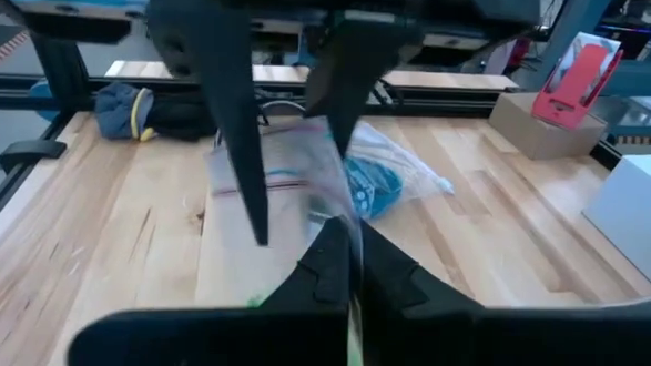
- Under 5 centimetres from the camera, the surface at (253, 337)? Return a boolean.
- True
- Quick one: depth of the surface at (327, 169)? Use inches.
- Approximately 5 inches.
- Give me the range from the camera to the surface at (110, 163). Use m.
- Looks like 0.39 metres.
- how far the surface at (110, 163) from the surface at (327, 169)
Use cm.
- Around 36 centimetres.
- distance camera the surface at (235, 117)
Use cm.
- Approximately 11 centimetres.
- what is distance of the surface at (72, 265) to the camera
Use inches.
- The camera is 11 inches from the surface at (72, 265).
